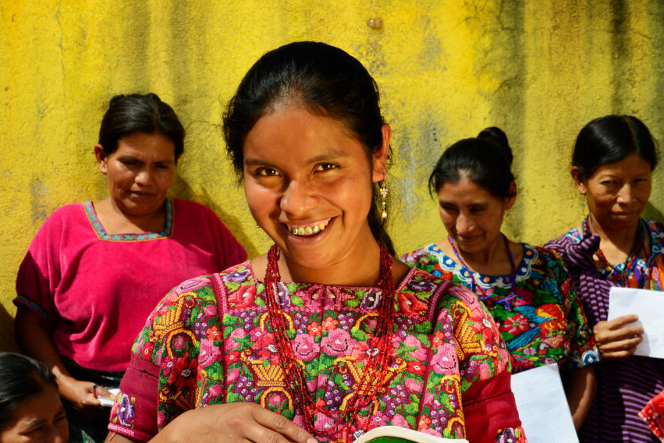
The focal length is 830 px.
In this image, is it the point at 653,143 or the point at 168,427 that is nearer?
the point at 168,427

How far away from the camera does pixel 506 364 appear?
4.87 ft

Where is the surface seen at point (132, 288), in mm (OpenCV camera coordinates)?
(-847, 284, 3524)

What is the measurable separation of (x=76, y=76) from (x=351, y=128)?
290 centimetres

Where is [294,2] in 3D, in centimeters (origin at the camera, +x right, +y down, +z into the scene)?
(-18, -106, 411)

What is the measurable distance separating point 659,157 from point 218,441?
354cm

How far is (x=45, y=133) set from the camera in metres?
4.05

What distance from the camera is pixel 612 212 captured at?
362 centimetres

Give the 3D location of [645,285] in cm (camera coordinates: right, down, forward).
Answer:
(138, 28, 363)

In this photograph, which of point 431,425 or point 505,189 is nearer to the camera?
point 431,425

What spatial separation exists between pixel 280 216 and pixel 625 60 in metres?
3.21

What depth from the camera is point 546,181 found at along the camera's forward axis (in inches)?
165

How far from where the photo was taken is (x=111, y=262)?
3.55 m

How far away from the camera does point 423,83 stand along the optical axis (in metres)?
4.13

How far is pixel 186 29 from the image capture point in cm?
409

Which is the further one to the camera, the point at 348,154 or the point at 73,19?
the point at 73,19

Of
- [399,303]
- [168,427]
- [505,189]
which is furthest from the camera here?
[505,189]

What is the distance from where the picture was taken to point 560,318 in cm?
330

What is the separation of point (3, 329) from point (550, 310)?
8.34 feet

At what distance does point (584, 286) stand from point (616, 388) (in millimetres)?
449

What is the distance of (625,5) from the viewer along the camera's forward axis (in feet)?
13.6

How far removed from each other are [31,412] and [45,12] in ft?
6.70

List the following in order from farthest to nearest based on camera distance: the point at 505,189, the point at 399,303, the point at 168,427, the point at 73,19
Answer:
1. the point at 73,19
2. the point at 505,189
3. the point at 399,303
4. the point at 168,427
